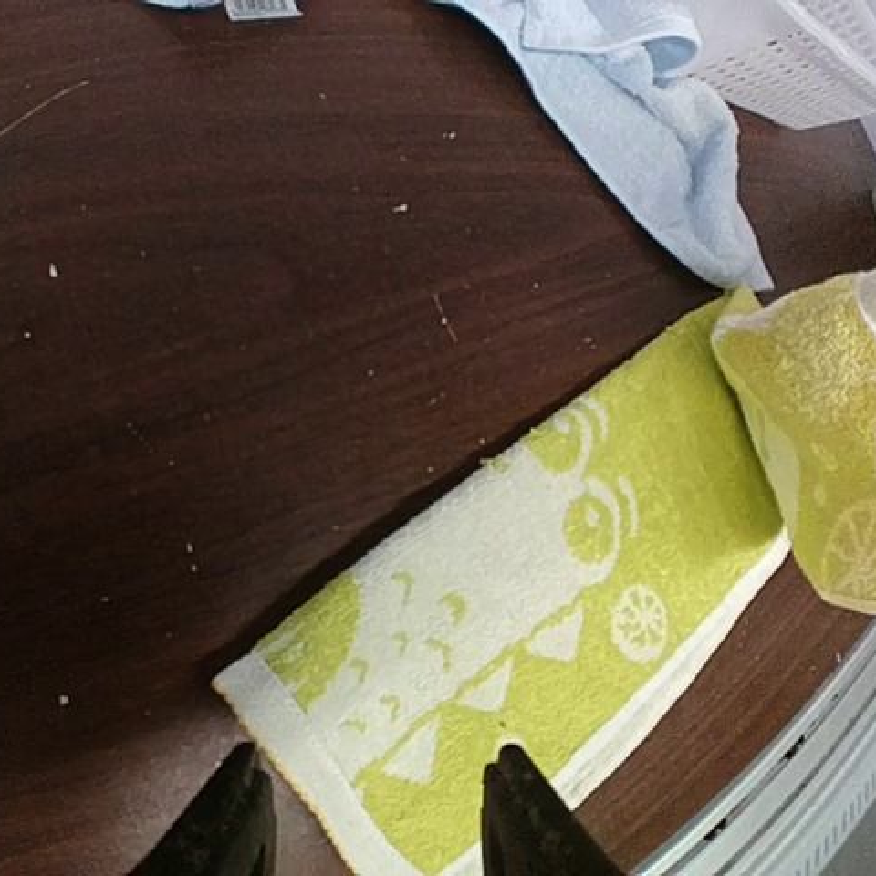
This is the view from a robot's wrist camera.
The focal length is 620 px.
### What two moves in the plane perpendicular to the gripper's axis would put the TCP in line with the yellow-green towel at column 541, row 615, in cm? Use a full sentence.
The alignment correction needed for the yellow-green towel at column 541, row 615 in gripper coordinates is 5.5 centimetres to the right and 4.4 centimetres down.

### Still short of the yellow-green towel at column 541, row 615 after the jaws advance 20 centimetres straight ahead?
No

